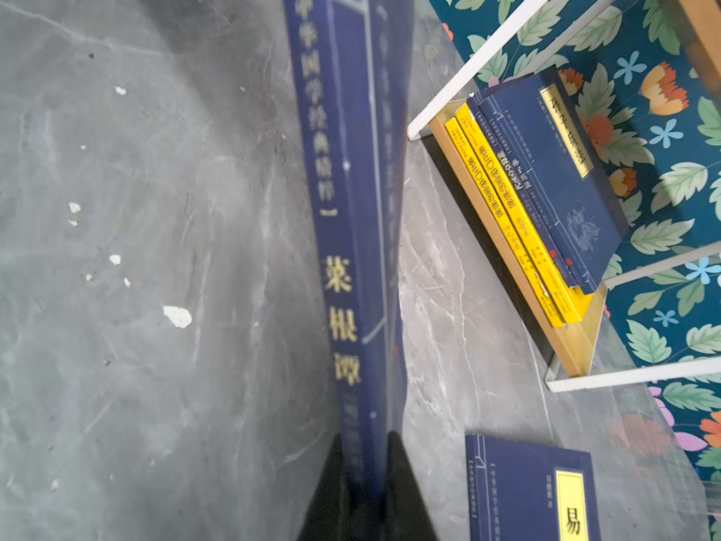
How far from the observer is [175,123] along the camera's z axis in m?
0.189

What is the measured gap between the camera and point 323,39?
49 millimetres

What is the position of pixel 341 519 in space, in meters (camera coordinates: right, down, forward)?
(-0.003, 0.043, 0.061)

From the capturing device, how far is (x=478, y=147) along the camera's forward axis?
0.292 m

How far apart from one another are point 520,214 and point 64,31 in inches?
12.88

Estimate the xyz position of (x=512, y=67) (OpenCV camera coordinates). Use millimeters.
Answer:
(235, -295, 498)

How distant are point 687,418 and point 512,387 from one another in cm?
49.0

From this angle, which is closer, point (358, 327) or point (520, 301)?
point (358, 327)

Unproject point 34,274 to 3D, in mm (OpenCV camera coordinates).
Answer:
(-132, 1, 133)

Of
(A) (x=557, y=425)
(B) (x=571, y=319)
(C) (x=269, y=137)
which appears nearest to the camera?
(C) (x=269, y=137)

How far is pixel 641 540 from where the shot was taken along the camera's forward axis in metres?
0.359

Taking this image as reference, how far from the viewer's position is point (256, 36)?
0.819 ft

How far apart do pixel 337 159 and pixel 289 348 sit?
15.2cm

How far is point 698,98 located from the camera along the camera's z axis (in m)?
0.396

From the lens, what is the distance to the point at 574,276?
0.944 feet

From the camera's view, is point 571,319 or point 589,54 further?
point 589,54

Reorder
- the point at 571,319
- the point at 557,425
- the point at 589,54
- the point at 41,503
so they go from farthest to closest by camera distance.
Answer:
1. the point at 589,54
2. the point at 557,425
3. the point at 571,319
4. the point at 41,503

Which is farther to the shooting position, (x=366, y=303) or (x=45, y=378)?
(x=45, y=378)

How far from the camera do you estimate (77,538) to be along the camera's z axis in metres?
0.119

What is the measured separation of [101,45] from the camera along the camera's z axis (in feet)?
0.581

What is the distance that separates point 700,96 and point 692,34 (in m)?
0.300

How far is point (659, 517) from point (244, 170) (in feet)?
1.938

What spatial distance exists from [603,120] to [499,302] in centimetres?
33.0
